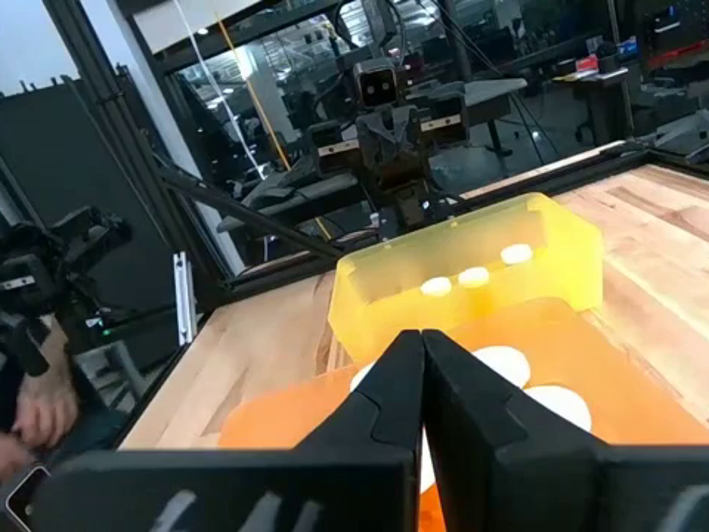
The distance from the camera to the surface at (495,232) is 57.9 cm.
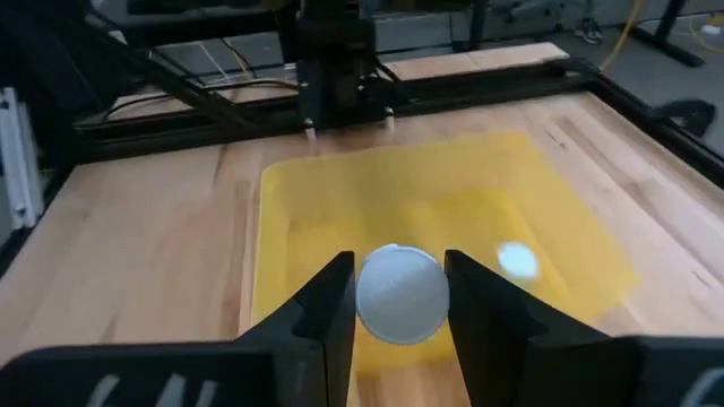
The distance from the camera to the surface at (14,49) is 38.0 cm.
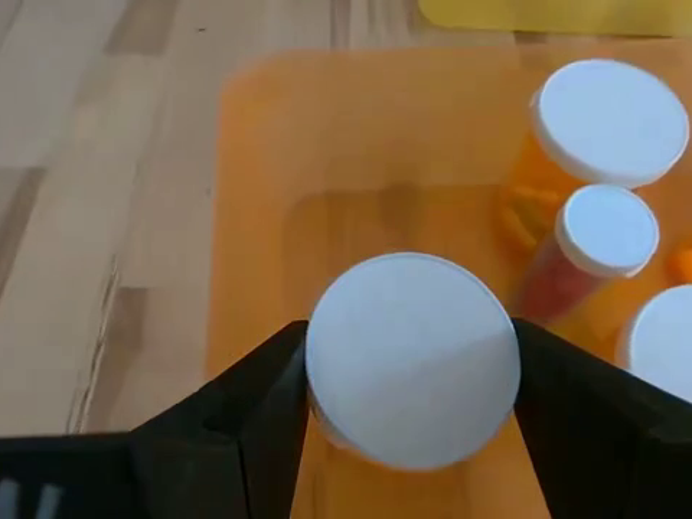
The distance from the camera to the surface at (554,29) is 23.8 cm.
